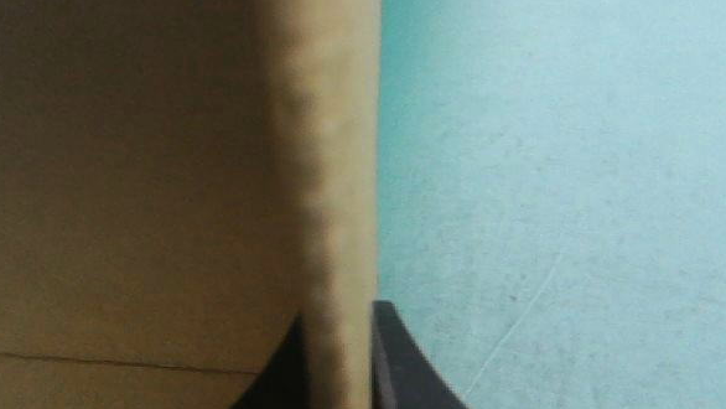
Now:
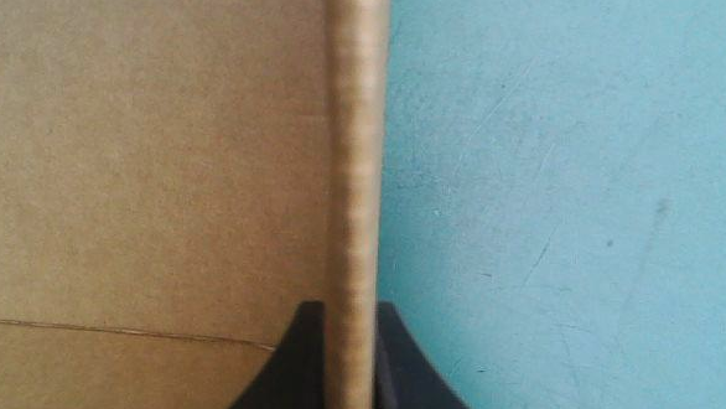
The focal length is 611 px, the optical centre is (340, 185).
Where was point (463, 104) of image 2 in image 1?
[458, 306]
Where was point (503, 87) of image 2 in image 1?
[527, 275]
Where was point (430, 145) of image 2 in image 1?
hidden
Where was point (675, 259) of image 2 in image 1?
out of view
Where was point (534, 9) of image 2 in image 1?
[563, 149]
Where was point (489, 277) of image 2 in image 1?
out of view
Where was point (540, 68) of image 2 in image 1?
[589, 243]
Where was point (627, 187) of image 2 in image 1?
out of view
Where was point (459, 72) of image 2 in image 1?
[446, 249]
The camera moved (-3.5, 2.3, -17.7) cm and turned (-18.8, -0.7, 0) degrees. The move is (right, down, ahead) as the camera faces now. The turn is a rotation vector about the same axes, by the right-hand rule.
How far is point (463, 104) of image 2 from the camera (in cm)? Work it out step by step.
Same point in image 1: (458, 306)
Lens distortion: small
With the camera's turn undone = (458, 306) rotated by (18.8, 0.7, 0) degrees = (465, 104)
Shift in x = 465 - 463 = 2 px, too small to triangulate
Estimated depth ≈ 39.8 cm
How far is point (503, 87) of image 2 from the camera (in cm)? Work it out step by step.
Same point in image 1: (527, 275)
Lens distortion: small
With the camera's turn undone = (527, 275) rotated by (18.8, 0.7, 0) degrees = (536, 73)
Shift in x = 536 - 503 = 33 px
Pixels from centre = 536 - 340 = 196 px
Depth = (focal length · move right - pixels from centre · move ahead) / shift = (611 · (-3.5) - 196 · (-17.7)) / 33 = (-2138.5 - (-3469.2)) / 33 = 1330.7 / 33 = 40.3 cm
